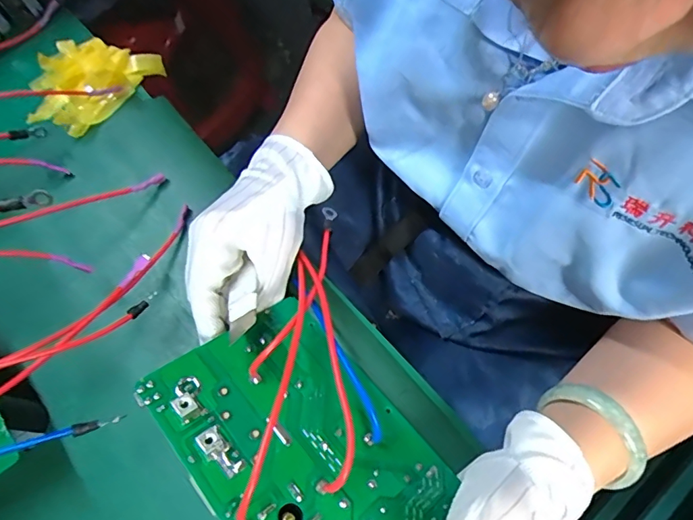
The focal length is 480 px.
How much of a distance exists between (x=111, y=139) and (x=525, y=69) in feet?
1.12

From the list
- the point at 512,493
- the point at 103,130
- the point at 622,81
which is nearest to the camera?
the point at 622,81

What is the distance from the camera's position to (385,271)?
49.0 cm

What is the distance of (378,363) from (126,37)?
2.718 feet

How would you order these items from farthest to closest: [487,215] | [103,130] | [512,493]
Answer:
[103,130] → [487,215] → [512,493]

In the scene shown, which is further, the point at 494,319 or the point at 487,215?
the point at 494,319

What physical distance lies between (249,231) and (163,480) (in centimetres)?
16.8

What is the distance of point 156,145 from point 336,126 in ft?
0.51

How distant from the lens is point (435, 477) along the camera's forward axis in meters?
0.26

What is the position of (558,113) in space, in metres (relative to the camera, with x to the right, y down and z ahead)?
(0.114, -0.079, 0.257)

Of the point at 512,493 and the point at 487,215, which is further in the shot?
the point at 487,215

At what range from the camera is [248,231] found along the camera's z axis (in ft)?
1.01

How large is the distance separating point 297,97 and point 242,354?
0.750ft

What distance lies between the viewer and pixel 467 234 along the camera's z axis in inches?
14.08

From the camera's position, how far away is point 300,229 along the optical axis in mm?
328

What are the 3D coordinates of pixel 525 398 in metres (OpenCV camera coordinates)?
(0.166, 0.128, 0.443)

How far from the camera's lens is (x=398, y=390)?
0.33 meters

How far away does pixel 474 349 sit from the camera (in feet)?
1.47

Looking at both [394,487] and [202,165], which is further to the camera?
[202,165]

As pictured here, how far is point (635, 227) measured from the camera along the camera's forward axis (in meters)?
0.25

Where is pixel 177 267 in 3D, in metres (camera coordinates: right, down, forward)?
(-0.133, 0.006, 0.378)

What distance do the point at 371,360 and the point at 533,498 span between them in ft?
0.45

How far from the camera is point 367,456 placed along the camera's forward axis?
26.3cm
